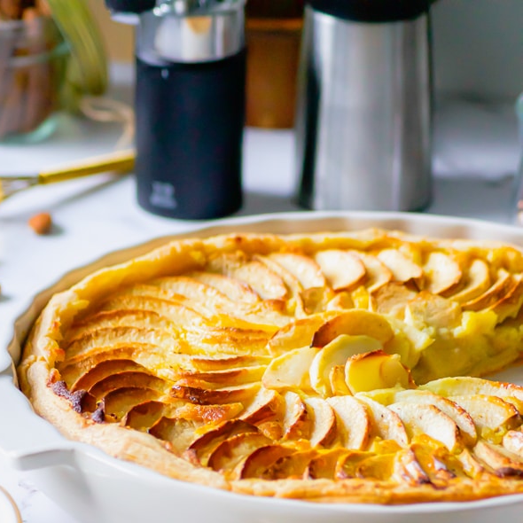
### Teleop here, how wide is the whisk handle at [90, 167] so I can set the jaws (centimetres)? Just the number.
1.1

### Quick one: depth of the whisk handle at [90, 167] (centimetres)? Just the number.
108.9

